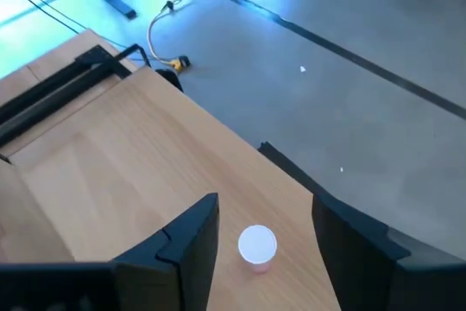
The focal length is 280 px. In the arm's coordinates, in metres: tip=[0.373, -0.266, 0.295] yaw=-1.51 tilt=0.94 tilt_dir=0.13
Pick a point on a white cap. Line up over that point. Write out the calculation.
White cap: pixel (256, 240)
Spot straight below the gripper: (272, 258)
Offset right in the image ≈ -0.010 m
Offset up in the image ≈ 0.012 m
Image right, in the arm's axes = (cos(yaw), sin(yaw)) = (cos(-1.51), sin(-1.51)) = (0.061, -0.998)
Image up, in the arm's axes = (-sin(yaw), cos(yaw)) = (0.998, 0.061)
Move = offset right · image right + offset up · image up = -0.010 · (0.061, -0.998) + 0.012 · (0.998, 0.061) = (0.011, 0.011) m
New position = tip + move = (0.373, -0.266) + (0.011, 0.011) = (0.384, -0.255) m
Length of the move = √(0.011² + 0.011²) = 0.016 m
Lined up before the move (within 0.02 m)? 0.016 < 0.02, so yes
